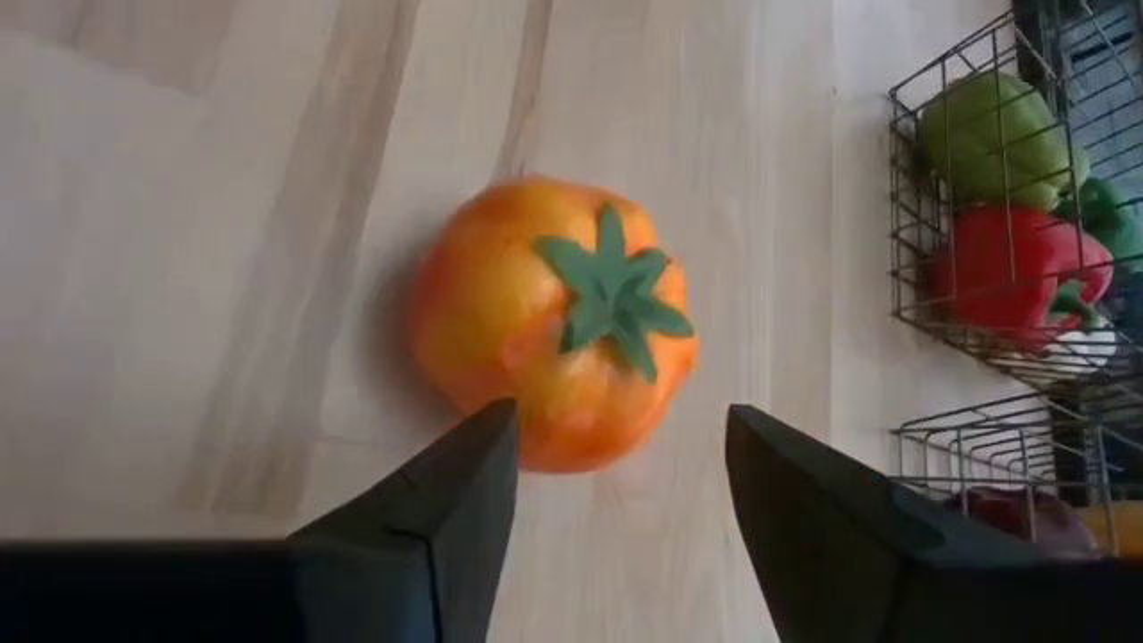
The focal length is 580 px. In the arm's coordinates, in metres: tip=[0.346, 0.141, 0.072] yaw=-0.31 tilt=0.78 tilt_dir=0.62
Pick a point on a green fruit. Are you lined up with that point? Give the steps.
Green fruit: at (970, 159)
Going straight down, the gripper lands at: (558, 429)
Offset right in the picture ~ 0.297 m
Offset up in the picture ~ 0.170 m
Picture right, in the arm's axes = (cos(yaw), sin(yaw)) = (cos(-0.31), sin(-0.31)) = (0.952, -0.305)
Picture up, in the arm's axes = (-sin(yaw), cos(yaw)) = (0.305, 0.952)
Move = offset right * picture right + offset up * picture up = 0.297 * (0.952, -0.305) + 0.170 * (0.305, 0.952) = (0.335, 0.071) m
New position = tip + move = (0.346, 0.141) + (0.335, 0.071) = (0.681, 0.212) m
Length of the move = sqrt(0.335**2 + 0.071**2) = 0.342 m
Lined up (within 0.02 m)? 0.342 >= 0.02, so no
